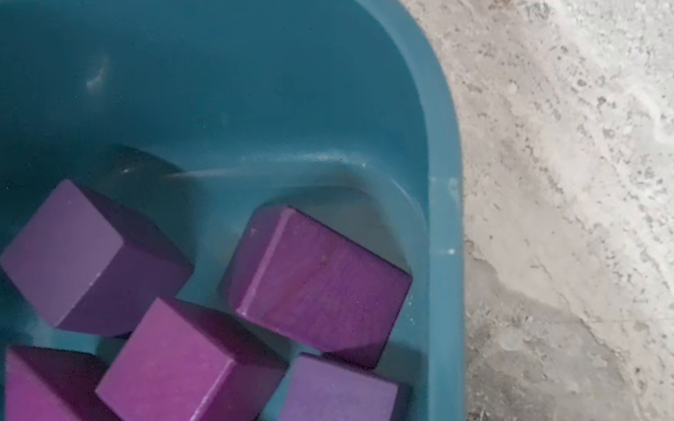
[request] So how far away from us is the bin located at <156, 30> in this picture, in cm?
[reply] about 14.3 centimetres
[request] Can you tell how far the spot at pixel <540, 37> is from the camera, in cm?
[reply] about 16.1 centimetres
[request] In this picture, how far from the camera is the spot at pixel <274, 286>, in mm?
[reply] about 127 millimetres
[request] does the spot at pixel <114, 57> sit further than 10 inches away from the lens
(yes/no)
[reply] no
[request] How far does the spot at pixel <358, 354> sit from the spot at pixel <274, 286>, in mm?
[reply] about 25 millimetres
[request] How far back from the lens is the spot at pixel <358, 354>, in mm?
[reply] about 126 millimetres
